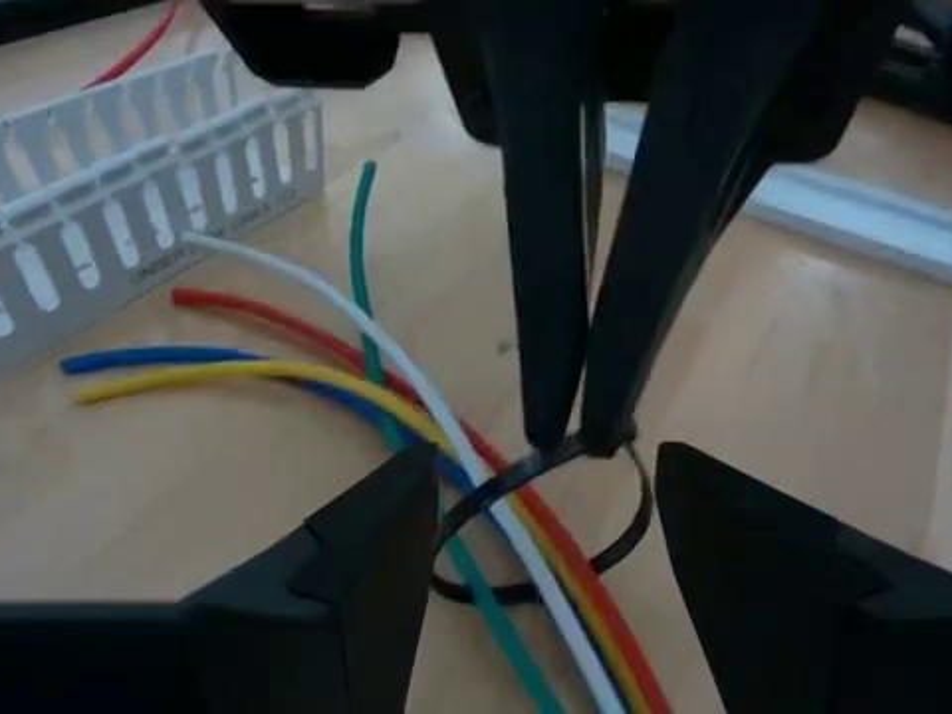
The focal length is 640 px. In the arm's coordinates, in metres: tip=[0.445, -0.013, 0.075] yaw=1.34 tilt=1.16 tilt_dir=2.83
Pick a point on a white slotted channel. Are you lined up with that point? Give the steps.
White slotted channel: at (36, 199)
Where the gripper would land if lowered straight down: (555, 474)
Error right in the image ≈ -0.139 m
Error up in the image ≈ 0.098 m
Image right, in the arm's axes = (cos(yaw), sin(yaw)) = (cos(1.34), sin(1.34)) = (0.229, 0.973)
Image up, in the arm's axes = (-sin(yaw), cos(yaw)) = (-0.973, 0.229)
Move = error right × image right + error up × image up = -0.139 × (0.229, 0.973) + 0.098 × (-0.973, 0.229) = (-0.127, -0.113) m
Goal = tip + move = (0.445, -0.013) + (-0.127, -0.113) = (0.318, -0.126) m
Distance to move = √((-0.127)² + (-0.113)²) = 0.170 m
Lined up (within 0.02 m)? 0.170 ≥ 0.02, so no
